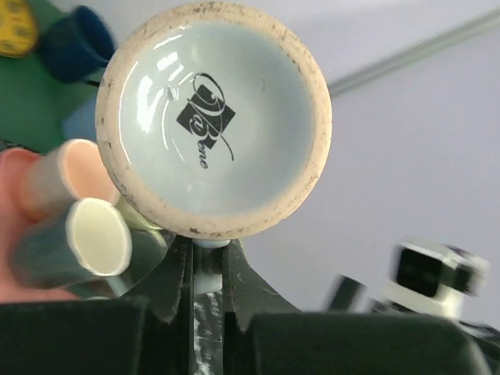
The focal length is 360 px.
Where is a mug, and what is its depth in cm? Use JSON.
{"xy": [80, 245], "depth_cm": 33.5}
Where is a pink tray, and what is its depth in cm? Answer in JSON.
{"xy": [6, 222], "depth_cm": 39.5}
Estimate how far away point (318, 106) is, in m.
0.095
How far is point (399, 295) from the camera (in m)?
0.325
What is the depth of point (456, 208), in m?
0.783
